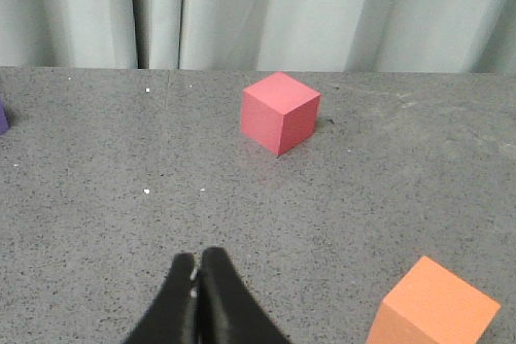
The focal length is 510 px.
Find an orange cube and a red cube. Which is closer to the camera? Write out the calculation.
Orange cube: at (432, 319), depth ≈ 35.1 cm
Red cube: at (280, 106), depth ≈ 54.1 cm
Comparison: 35.1 < 54.1
Closer: orange cube
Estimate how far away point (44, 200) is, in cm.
51.6
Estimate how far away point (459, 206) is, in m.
0.516
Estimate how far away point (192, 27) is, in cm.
66.8
